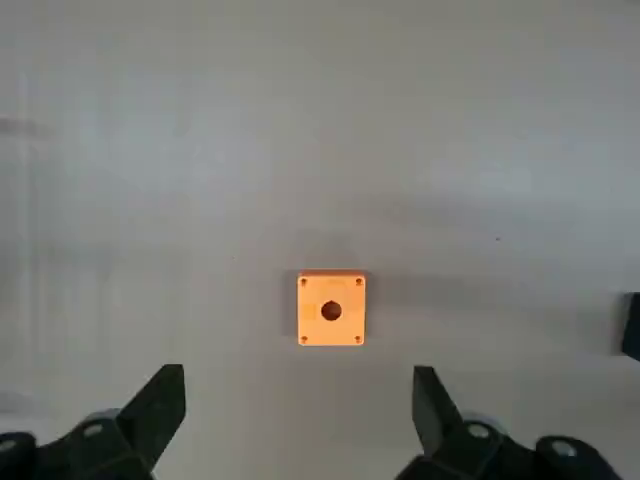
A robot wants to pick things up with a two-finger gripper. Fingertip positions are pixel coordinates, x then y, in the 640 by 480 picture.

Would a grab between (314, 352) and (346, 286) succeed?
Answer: No

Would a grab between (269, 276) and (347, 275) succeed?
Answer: No

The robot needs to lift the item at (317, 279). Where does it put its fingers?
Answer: [[290, 304], [370, 303]]

